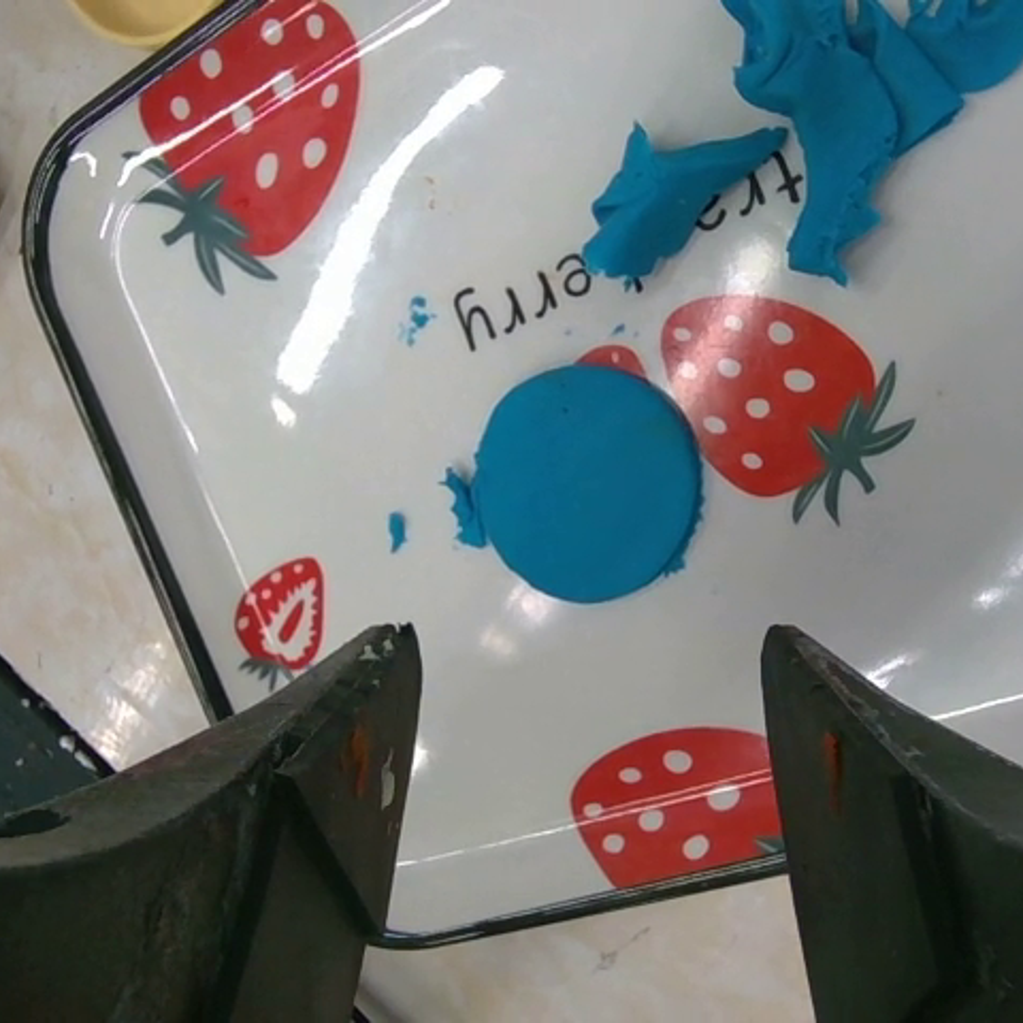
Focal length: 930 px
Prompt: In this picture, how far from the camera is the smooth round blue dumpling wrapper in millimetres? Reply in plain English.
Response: I'd say 245 mm.

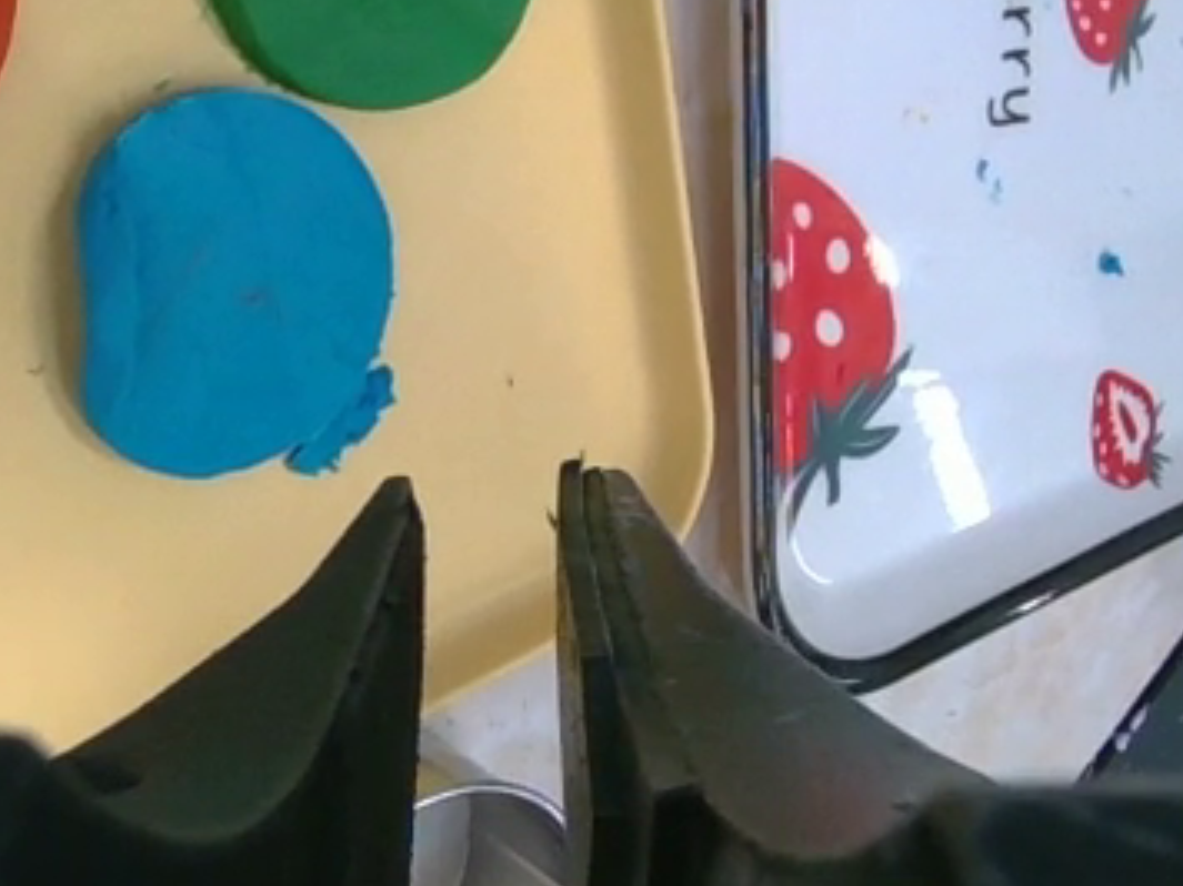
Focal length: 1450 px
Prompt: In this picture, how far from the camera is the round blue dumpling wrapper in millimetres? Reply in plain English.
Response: I'd say 235 mm.

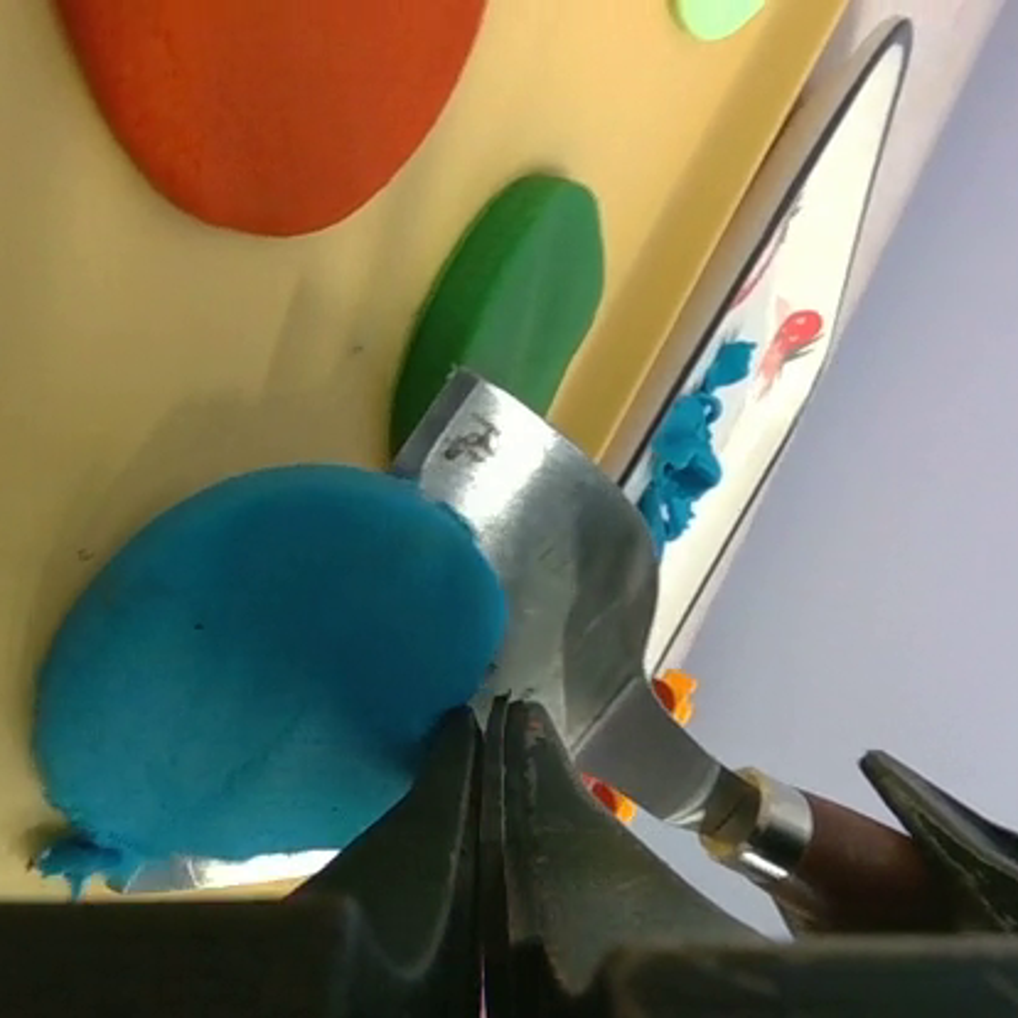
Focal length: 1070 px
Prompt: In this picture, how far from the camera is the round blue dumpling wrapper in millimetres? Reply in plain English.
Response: I'd say 125 mm.

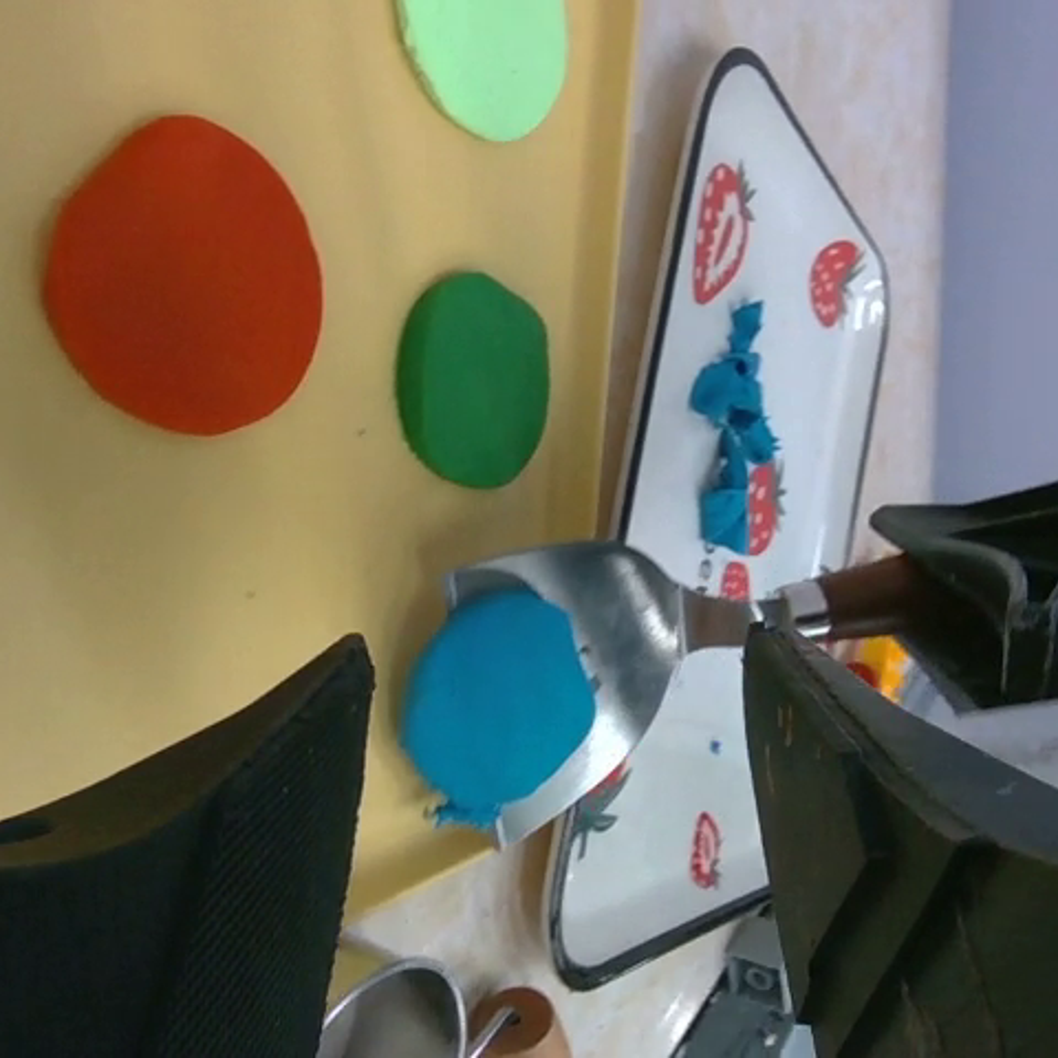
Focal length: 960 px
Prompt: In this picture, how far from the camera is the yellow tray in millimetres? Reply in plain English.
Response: I'd say 171 mm.

